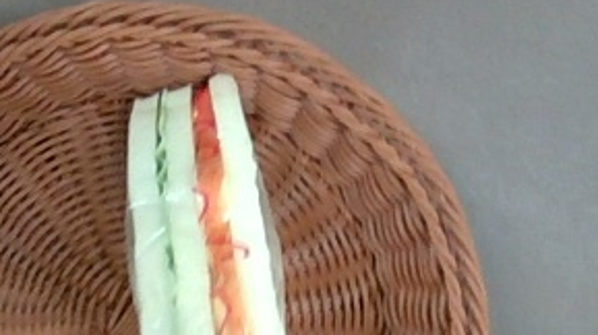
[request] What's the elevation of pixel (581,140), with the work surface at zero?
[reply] 0 millimetres.
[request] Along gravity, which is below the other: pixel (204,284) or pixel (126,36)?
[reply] Pixel (126,36).
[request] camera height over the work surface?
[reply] 378 millimetres.
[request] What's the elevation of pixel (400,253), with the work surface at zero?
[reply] 30 millimetres.
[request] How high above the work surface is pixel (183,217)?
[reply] 81 millimetres.
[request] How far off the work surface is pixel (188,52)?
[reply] 50 millimetres.
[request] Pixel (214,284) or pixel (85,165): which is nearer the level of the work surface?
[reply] Pixel (85,165).
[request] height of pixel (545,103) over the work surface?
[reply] 0 millimetres.
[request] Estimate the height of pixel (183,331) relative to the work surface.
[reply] 113 millimetres.
